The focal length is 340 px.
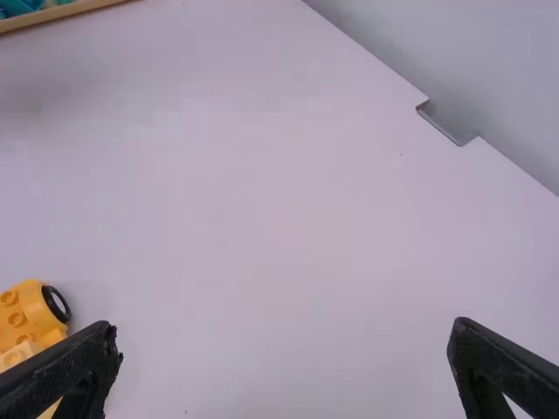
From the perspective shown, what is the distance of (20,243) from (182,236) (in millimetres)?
120

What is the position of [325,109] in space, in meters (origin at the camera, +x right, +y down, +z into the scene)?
(0.046, -0.108, 0.355)

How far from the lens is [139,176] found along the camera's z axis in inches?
11.58

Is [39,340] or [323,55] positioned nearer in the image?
[39,340]

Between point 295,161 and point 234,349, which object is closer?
point 234,349

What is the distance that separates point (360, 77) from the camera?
0.388 meters

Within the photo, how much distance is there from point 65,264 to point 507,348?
0.272 m

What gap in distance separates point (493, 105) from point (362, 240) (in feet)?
0.709

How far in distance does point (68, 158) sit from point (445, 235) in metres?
0.333

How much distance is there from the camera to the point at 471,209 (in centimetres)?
30.3

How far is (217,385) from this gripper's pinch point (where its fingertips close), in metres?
0.148

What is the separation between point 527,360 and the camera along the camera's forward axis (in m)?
0.067

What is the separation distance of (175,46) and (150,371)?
342 mm

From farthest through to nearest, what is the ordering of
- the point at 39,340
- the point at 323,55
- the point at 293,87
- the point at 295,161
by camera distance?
the point at 323,55 → the point at 293,87 → the point at 295,161 → the point at 39,340

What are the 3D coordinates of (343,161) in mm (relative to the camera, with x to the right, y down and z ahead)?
(59, -49, 321)

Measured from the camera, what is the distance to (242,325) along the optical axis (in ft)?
0.778

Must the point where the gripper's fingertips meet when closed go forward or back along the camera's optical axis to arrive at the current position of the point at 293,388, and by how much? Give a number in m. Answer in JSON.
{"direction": "forward", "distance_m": 0.124}

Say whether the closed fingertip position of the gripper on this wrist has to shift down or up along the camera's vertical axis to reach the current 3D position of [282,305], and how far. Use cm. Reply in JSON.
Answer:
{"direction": "down", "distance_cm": 3.2}

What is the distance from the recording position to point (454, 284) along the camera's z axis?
0.265 m

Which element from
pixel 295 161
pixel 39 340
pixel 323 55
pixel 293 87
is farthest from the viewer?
pixel 323 55

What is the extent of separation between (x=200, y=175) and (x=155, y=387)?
0.549 feet

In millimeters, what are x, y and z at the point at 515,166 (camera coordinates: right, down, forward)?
(233, -47, 336)

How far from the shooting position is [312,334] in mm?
237

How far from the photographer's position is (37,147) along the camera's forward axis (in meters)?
0.302

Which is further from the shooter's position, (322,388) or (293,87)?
(293,87)

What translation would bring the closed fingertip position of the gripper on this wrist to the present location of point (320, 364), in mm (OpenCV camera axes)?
(26, 66, 133)

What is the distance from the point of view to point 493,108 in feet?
1.156
